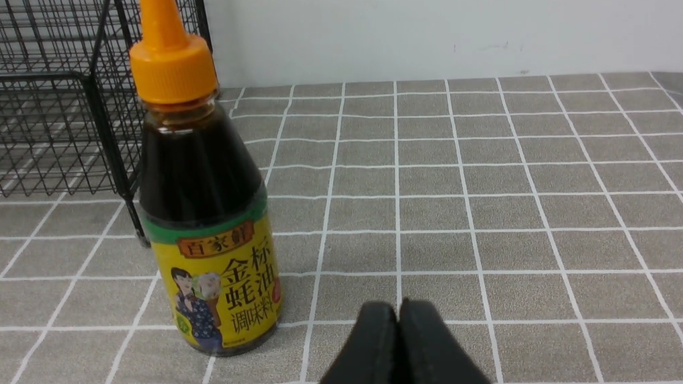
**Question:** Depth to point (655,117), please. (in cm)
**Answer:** roughly 50.6 cm

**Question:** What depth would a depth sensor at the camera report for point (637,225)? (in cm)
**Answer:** roughly 38.9 cm

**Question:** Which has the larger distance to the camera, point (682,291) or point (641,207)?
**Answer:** point (641,207)

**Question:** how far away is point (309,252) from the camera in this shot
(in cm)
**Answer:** roughly 39.0 cm

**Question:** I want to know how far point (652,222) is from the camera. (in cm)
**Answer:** roughly 39.1 cm

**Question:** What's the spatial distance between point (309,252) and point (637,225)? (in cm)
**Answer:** roughly 21.5 cm

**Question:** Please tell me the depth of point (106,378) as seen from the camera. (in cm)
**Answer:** roughly 31.9 cm

